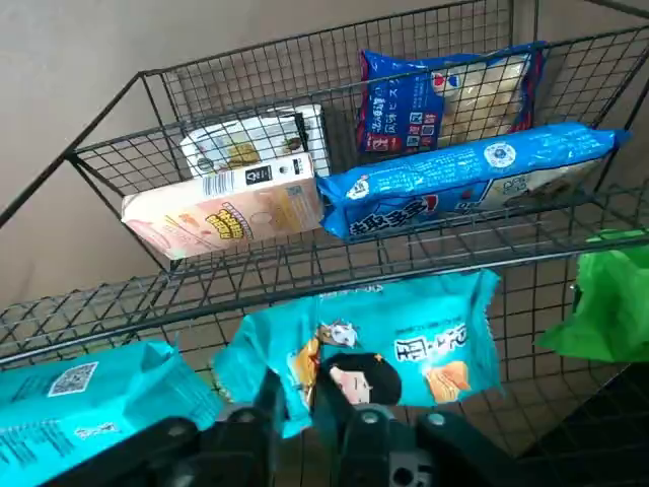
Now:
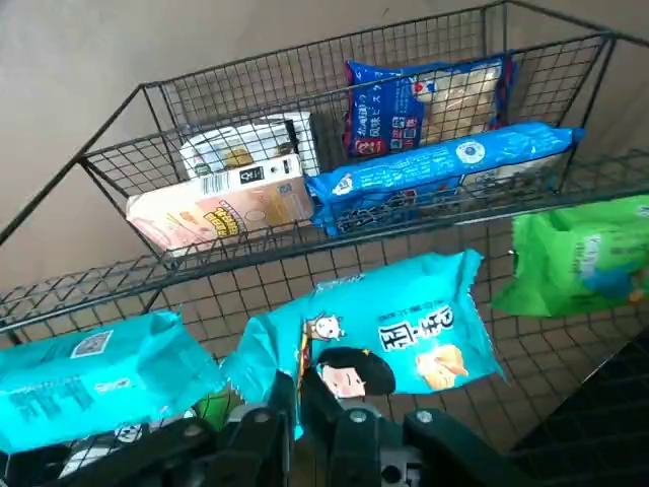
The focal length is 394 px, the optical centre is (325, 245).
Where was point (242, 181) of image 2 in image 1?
[248, 181]
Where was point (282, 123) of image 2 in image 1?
[291, 116]
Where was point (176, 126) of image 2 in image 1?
[178, 118]
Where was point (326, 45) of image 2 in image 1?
[339, 32]
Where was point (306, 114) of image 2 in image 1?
[317, 107]
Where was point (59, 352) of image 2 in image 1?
[34, 388]
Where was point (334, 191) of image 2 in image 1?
[348, 194]
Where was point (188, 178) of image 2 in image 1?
[189, 176]
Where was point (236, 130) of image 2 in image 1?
[242, 124]
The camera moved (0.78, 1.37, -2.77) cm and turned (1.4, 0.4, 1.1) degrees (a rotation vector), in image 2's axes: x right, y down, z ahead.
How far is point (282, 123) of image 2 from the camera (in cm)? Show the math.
In image 1: (291, 116)
Lens distortion: small
Corrected for the turn = (291, 116) rotated by (-1.4, -0.4, -1.1) degrees = (286, 127)
Shift in x = 286 - 282 = 4 px, too small to triangulate
Estimated depth ≈ 44.5 cm
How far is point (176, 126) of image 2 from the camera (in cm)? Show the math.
In image 1: (178, 118)
Lens distortion: small
Corrected for the turn = (178, 118) rotated by (-1.4, -0.4, -1.1) degrees = (174, 131)
Shift in y = 131 - 126 = 5 px, too small to triangulate
Estimated depth ≈ 48.9 cm
